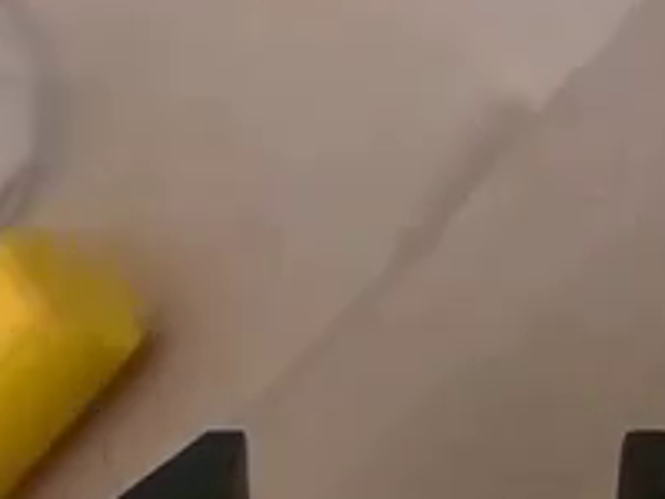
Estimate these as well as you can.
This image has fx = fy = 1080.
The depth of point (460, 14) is 17 centimeters.
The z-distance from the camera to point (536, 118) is 17 centimeters.
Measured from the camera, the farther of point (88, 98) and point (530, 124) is point (88, 98).
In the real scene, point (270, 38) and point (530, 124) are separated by 5 centimeters, point to point.
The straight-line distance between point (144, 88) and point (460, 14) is 6 centimeters.
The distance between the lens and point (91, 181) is 19 centimeters.
